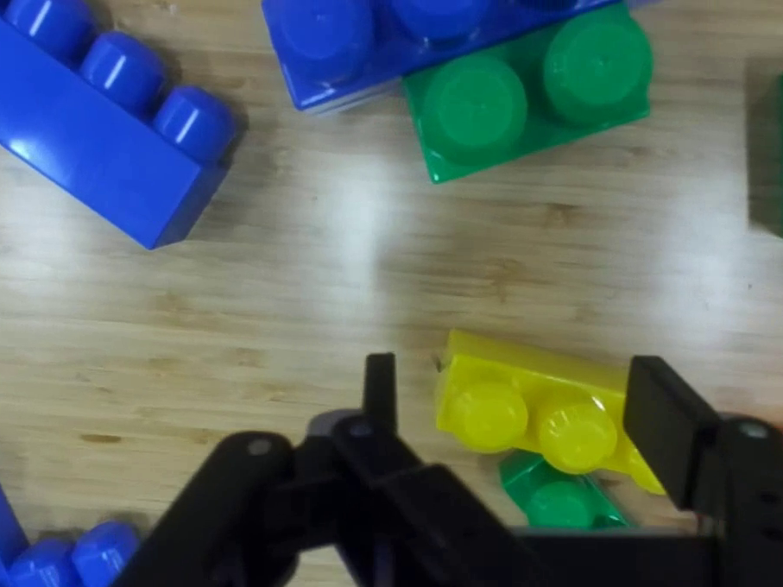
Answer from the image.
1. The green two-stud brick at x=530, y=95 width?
2.9 cm.
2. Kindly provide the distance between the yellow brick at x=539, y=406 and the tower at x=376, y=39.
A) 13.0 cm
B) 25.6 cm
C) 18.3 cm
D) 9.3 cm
A
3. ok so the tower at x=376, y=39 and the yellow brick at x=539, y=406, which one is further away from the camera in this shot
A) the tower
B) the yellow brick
B
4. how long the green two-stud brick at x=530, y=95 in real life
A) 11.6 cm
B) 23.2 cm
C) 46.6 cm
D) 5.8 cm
D
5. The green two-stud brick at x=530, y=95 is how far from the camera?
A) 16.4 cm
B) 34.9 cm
A
